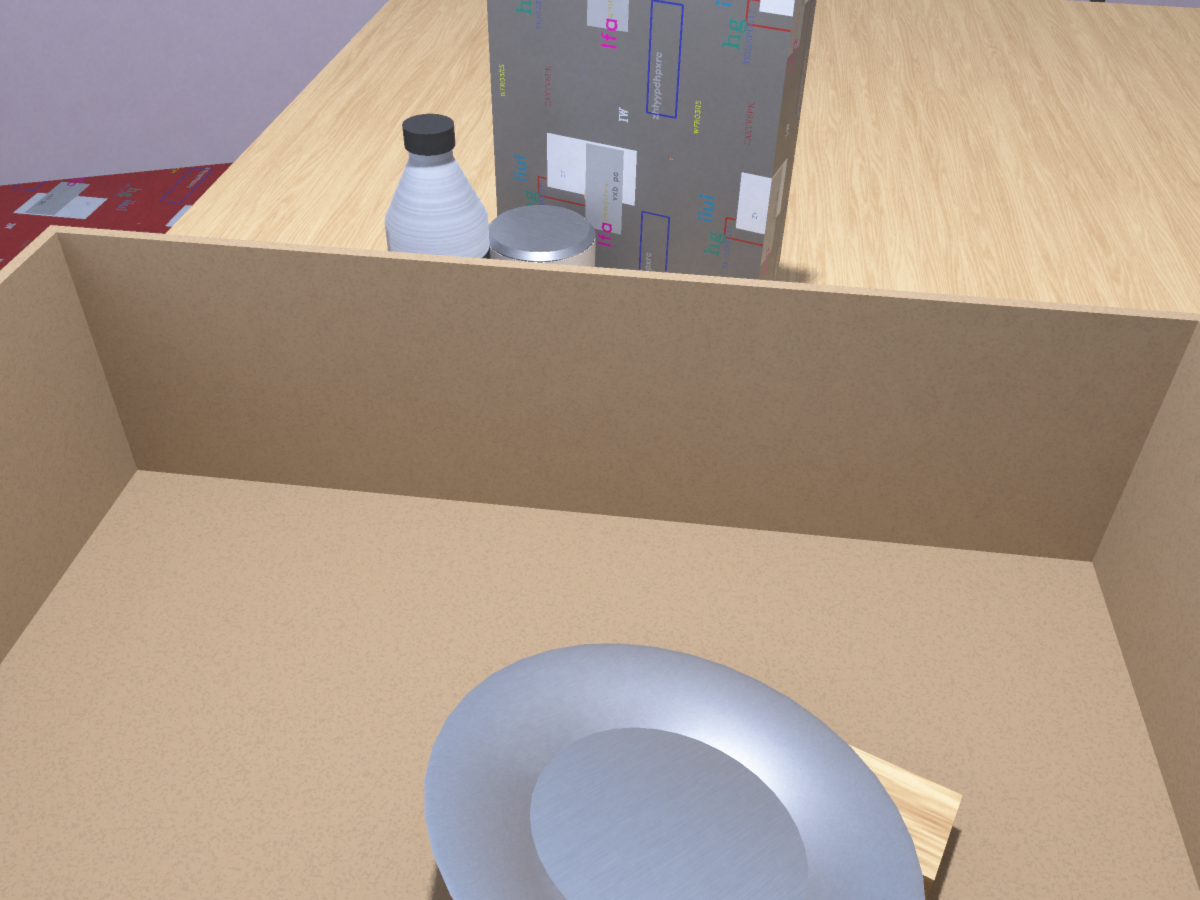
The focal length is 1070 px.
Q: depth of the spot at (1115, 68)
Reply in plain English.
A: Measured from the camera, the spot at (1115, 68) is 1269 millimetres away.
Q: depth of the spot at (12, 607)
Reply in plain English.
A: Measured from the camera, the spot at (12, 607) is 560 millimetres away.
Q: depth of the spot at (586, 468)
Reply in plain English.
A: Measured from the camera, the spot at (586, 468) is 627 millimetres away.
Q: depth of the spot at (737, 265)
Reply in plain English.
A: Measured from the camera, the spot at (737, 265) is 716 millimetres away.
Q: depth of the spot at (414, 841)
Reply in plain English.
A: Measured from the camera, the spot at (414, 841) is 481 millimetres away.
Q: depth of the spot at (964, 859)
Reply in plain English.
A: Measured from the camera, the spot at (964, 859) is 479 millimetres away.
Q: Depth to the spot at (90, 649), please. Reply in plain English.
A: The estimated depth of the spot at (90, 649) from the camera is 562 millimetres.
